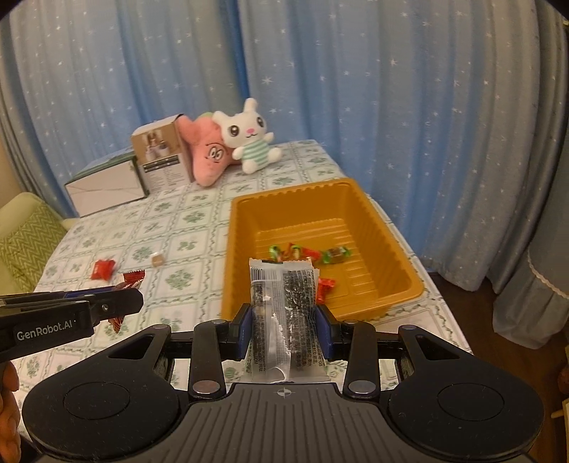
depth of the orange tray at pixel (398, 256)
The distance from the camera to the orange tray at pixel (398, 256) is 288mm.

Which object lies further away from the lens, point (466, 316) or point (319, 228)?
Depth comparison of point (466, 316) and point (319, 228): the farther is point (466, 316).

Estimate how far from the lens point (115, 261) is.
Relative to the camera, point (115, 261) sits at a depth of 469mm.

By what amount is point (118, 182) deeper than point (214, 287)?
Along the depth axis, point (118, 182) lies beyond point (214, 287) by 244mm.

Compute the depth of point (307, 222) in camera coordinates.
Point (307, 222) is at a depth of 467mm.

Calculate the distance from point (118, 182) to the orange tray at pixel (398, 256).
Straight-line distance, point (118, 182) to the orange tray at pixel (398, 256): 710mm.

Point (144, 64) is how far from the camera?
The estimated depth of point (144, 64) from the camera is 718mm.

